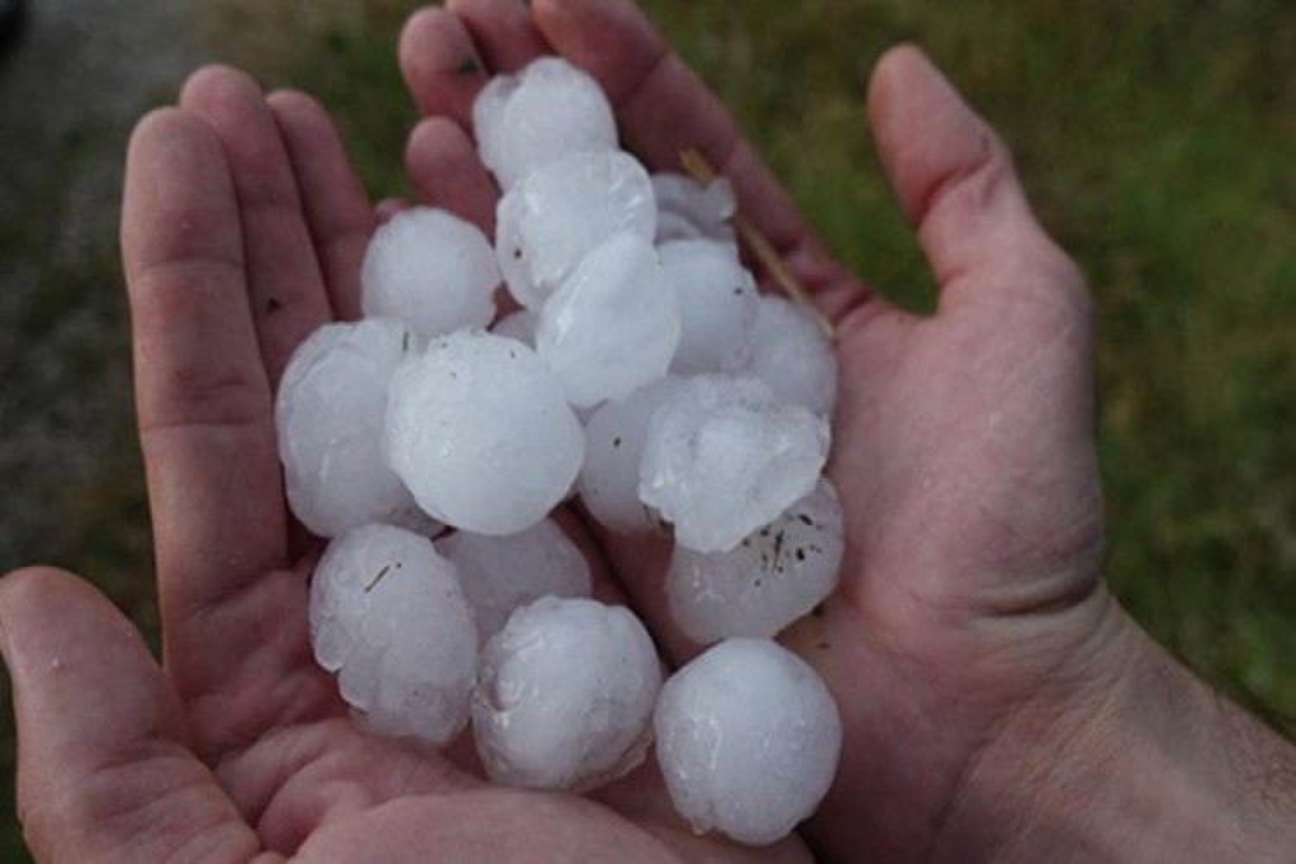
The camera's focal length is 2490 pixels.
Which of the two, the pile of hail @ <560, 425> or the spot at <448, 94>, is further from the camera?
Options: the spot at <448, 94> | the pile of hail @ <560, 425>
the spot at <448, 94>
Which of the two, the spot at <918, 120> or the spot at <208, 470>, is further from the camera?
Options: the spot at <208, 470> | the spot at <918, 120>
the spot at <918, 120>
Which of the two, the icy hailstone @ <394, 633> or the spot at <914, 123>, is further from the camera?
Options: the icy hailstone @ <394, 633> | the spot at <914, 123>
the spot at <914, 123>
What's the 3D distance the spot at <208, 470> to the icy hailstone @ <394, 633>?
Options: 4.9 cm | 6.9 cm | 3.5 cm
3.5 cm
